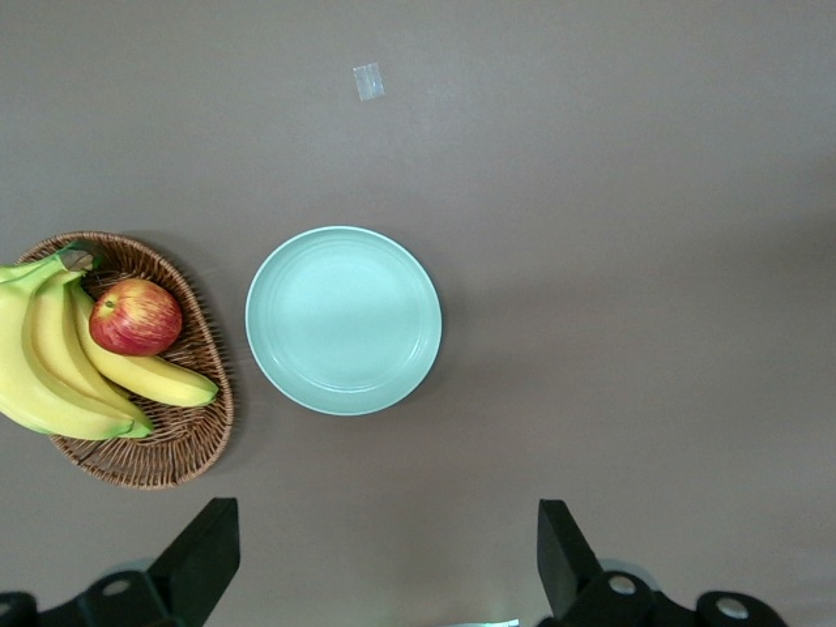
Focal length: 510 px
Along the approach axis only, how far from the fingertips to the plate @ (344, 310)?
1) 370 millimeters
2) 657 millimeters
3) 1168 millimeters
1) 370 millimeters
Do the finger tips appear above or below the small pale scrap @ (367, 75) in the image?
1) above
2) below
2) below
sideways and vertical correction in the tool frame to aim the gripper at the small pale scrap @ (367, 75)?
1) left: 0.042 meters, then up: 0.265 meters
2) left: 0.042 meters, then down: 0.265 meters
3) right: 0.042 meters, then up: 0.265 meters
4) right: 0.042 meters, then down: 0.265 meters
1) left: 0.042 meters, then up: 0.265 meters
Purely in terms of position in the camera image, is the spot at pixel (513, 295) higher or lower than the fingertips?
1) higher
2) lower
1) higher
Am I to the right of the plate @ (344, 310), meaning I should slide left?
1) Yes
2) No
1) Yes
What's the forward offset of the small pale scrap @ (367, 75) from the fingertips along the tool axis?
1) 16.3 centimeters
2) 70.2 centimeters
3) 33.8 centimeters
3) 33.8 centimeters
